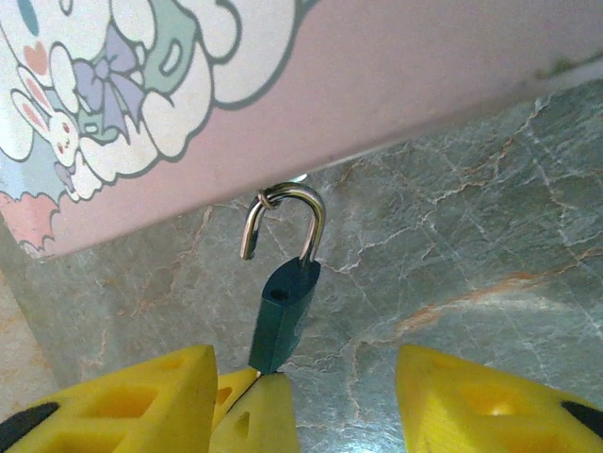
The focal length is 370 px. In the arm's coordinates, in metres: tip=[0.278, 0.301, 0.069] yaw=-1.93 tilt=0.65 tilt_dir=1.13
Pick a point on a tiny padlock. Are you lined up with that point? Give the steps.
Tiny padlock: pixel (287, 293)
Going straight down, the gripper lands at: (393, 277)
Gap right in the image ≈ -0.013 m
Gap up in the image ≈ 0.011 m, ignoring height (the point only appears below the landing spot because of the viewpoint)
Image right, in the arm's axes = (cos(yaw), sin(yaw)) = (cos(-1.93), sin(-1.93)) = (-0.352, -0.936)
Image up, in the arm's axes = (-sin(yaw), cos(yaw)) = (0.936, -0.352)
Move = gap right * image right + gap up * image up = -0.013 * (-0.352, -0.936) + 0.011 * (0.936, -0.352) = (0.015, 0.008) m
New position = tip + move = (0.278, 0.301) + (0.015, 0.008) = (0.293, 0.309) m
Length of the move = sqrt(0.015^2 + 0.008^2) = 0.017 m
Lined up (within 0.02 m)? 0.017 < 0.02, so yes
